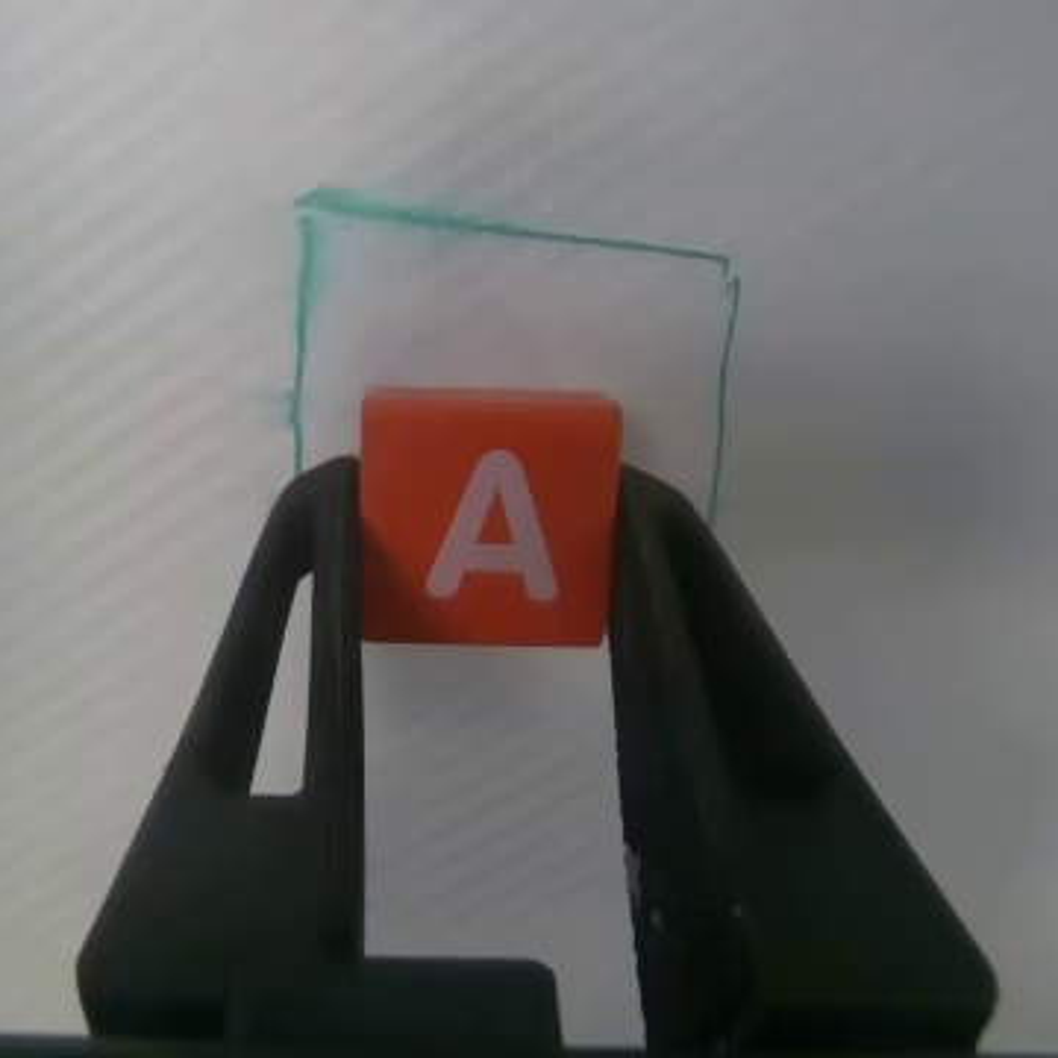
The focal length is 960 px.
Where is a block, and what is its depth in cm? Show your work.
Position in the image: (486, 459)
Edges: (362, 514), (612, 521)
Size in pixels = sqrt((612 - 362)^2 + (521 - 514)^2) = 250 px
Actual size: about 2.9 cm
Depth = focal length * actual size / size in pixels = 960 * 2.9 / 250 = 11.1 cm
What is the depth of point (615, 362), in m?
0.126
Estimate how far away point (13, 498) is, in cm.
13.4
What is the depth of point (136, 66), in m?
0.118
